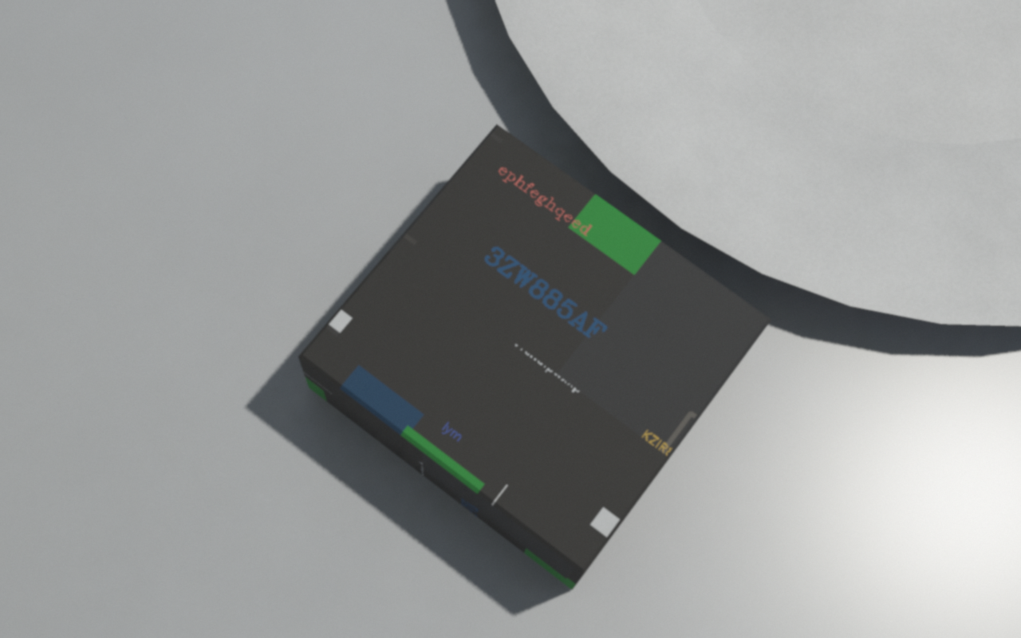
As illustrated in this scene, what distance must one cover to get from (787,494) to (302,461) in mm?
113

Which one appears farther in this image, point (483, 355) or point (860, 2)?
point (860, 2)

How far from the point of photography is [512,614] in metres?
0.311

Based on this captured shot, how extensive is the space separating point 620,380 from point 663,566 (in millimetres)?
47

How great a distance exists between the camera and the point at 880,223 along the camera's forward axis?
331 millimetres

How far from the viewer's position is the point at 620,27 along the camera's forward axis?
0.345 m

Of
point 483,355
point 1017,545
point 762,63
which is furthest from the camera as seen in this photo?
point 762,63

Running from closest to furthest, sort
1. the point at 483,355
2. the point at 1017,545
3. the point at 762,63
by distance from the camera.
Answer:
the point at 483,355
the point at 1017,545
the point at 762,63

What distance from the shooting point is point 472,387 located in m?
0.298

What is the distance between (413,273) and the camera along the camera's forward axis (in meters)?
0.305

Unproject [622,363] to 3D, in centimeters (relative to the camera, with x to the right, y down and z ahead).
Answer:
(2.4, 1.0, 30.1)

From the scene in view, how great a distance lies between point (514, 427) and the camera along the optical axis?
296mm

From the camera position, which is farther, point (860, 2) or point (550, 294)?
point (860, 2)

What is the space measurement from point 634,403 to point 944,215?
0.096 m

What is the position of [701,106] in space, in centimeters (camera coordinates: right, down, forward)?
(4.7, -5.2, 34.0)

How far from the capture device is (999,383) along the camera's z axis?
13.12 inches

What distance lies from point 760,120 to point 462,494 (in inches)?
4.74

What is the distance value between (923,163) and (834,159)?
0.023 metres

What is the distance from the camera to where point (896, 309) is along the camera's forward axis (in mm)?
320

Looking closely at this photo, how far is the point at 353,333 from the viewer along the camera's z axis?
0.300 m

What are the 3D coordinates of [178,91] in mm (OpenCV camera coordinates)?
(-83, -57, 347)

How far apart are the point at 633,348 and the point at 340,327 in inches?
2.52
